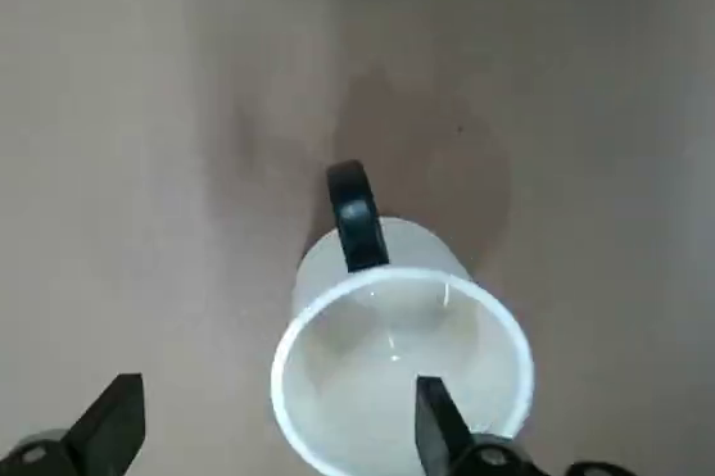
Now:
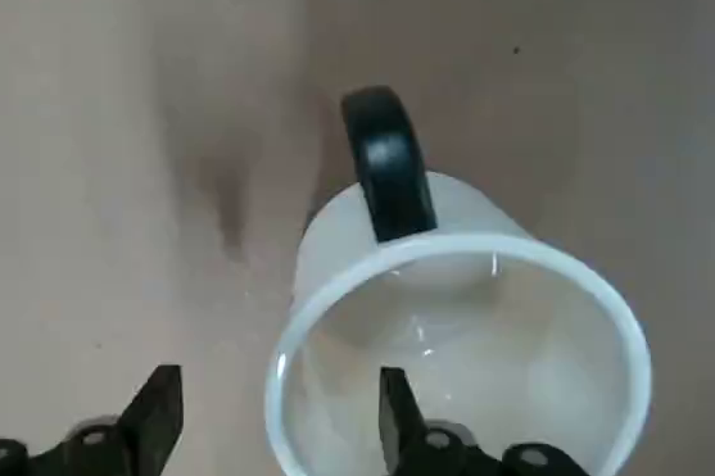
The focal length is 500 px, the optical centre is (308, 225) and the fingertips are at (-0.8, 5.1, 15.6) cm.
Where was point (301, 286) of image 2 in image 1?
[295, 302]
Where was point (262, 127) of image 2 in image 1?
[272, 180]
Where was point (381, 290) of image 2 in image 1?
[361, 307]
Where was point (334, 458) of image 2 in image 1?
[326, 434]
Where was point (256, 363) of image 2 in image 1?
[260, 359]
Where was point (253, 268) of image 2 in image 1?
[262, 285]
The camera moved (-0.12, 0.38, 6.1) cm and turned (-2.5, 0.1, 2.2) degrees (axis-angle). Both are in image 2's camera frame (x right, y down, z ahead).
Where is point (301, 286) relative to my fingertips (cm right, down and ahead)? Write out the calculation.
In image 1: (295, 302)
Lens distortion: small
Without the rotation = (295, 302) rotated by (2.5, -0.1, -2.2) degrees = (297, 280)
Parallax in y = 280 - 286 = -6 px, too small to triangulate
Depth ≈ 14.1 cm
Right of the camera = (x - centre x) × depth / focal length = (301 - 308) × 14.1 / 500 = -0.2 cm
Down from the camera = (y - centre y) × depth / focal length = (286 - 225) × 14.1 / 500 = 1.7 cm
Offset = (right, down, depth) - fingertips = (-0.2, 1.7, 14.1) - (-0.8, 5.1, 15.6) = (0.6, -3.4, -1.5) cm
Between the fingers? no
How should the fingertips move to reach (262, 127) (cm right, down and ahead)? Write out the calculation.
In image 1: (272, 180)
Lens distortion: small
Without the rotation = (272, 180) rotated by (2.5, -0.1, -2.2) degrees = (269, 159)
Parallax in y = 159 - 127 = 32 px
Pixels from centre = 159 - 225 = -66 px
Depth = (focal length × move down - pixels from centre × move ahead) / parallax = (500 × 0.38 - (-66) × 6.1) / 32 = (190 - (-402.6)) / 32 = 592.6 / 32 = 18.5 cm
Right of the camera = (x - centre x) × depth / focal length = (262 - 308) × 18.5 / 500 = -1.7 cm
Down from the camera = (y - centre y) × depth / focal length = (127 - 225) × 18.5 / 500 = -3.6 cm
Offset = (right, down, depth) - fingertips = (-1.7, -3.6, 18.5) - (-0.8, 5.1, 15.6) = (-0.9, -8.7, 2.9) cm
Between the fingers? no
